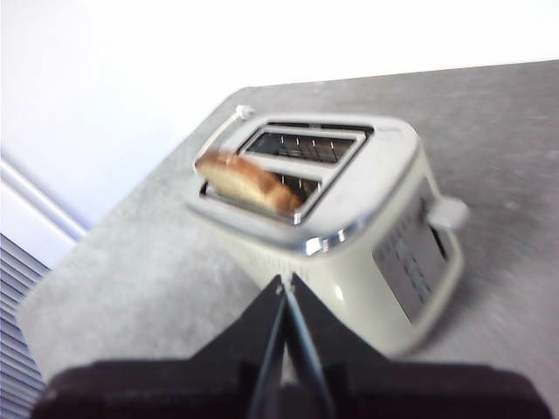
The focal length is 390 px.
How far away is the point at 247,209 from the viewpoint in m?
0.349

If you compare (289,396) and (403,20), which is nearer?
(289,396)

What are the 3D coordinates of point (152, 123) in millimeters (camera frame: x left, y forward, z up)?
(467, 1376, 295)

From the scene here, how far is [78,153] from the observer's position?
1309mm

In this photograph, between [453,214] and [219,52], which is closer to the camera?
[453,214]

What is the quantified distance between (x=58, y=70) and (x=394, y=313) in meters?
1.266

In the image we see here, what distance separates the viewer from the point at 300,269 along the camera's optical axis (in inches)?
12.12

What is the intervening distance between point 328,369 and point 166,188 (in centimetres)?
86.3

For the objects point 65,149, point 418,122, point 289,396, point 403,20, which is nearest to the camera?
point 289,396

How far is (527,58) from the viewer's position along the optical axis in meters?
0.576

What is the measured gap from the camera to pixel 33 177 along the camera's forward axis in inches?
50.32

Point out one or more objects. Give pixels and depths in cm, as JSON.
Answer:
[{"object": "bread", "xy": [248, 181], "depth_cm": 32.5}, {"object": "toaster", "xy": [375, 219], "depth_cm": 28.1}]

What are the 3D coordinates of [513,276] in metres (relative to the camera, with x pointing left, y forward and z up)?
(-0.217, 0.379, -0.065)

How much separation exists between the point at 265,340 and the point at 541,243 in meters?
0.395

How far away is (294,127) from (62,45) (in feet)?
3.563

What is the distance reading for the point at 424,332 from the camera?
1.178 feet

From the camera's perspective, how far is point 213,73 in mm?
1137

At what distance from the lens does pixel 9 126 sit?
47.09 inches
